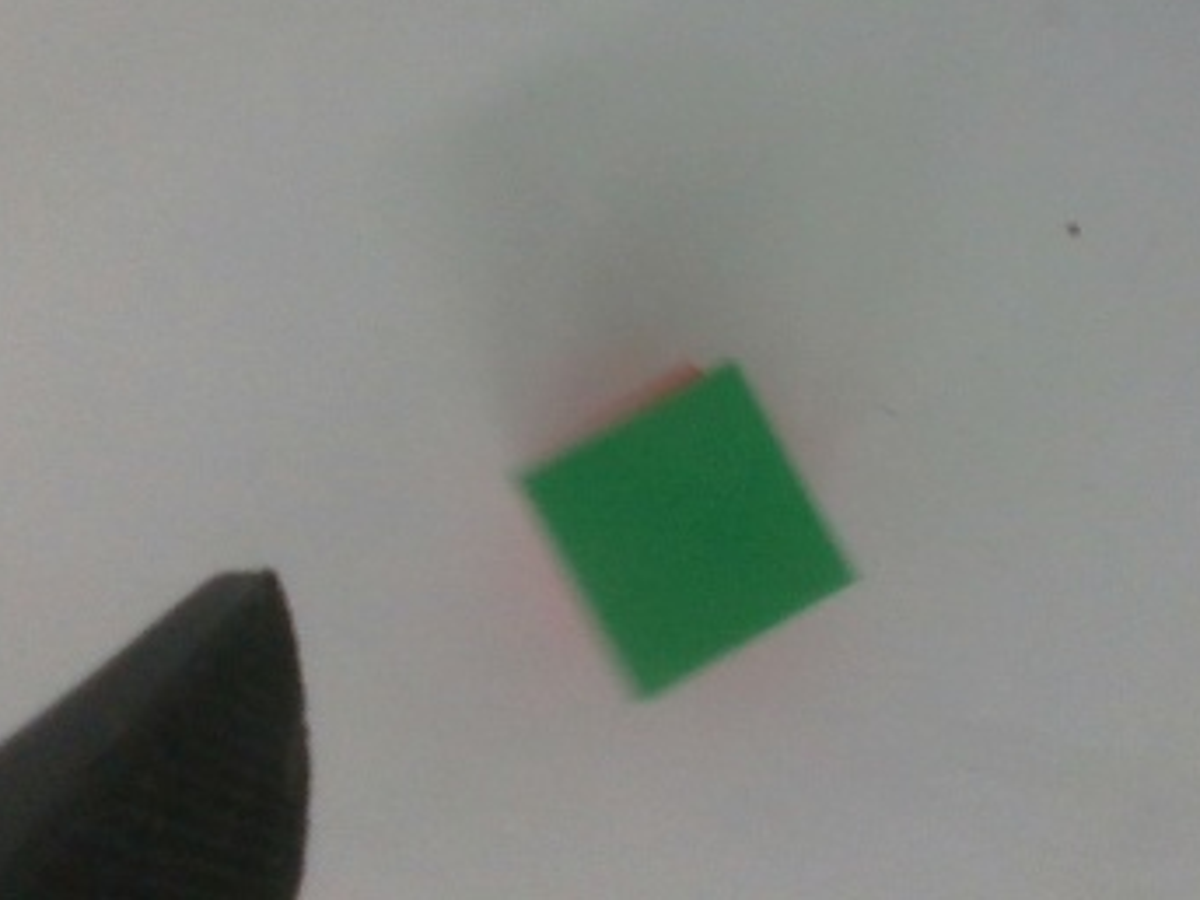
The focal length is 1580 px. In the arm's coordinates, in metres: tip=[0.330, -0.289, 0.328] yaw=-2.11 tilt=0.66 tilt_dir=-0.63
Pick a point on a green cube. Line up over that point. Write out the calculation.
Green cube: at (701, 555)
Spot straight below the gripper: (709, 707)
Offset right in the picture ≈ -0.004 m
Offset up in the picture ≈ 0.026 m
Picture right, in the arm's axes = (cos(yaw), sin(yaw)) = (cos(-2.11), sin(-2.11)) = (-0.513, -0.858)
Picture up, in the arm's axes = (-sin(yaw), cos(yaw)) = (0.858, -0.513)
Move = offset right × picture right + offset up × picture up = -0.004 × (-0.513, -0.858) + 0.026 × (0.858, -0.513) = (0.024, -0.010) m
New position = tip + move = (0.330, -0.289) + (0.024, -0.010) = (0.354, -0.299) m
Distance to move = √(0.024² + (-0.010)²) = 0.026 m
Lined up before the move (within 0.02 m)? 0.026 ≥ 0.02, so no
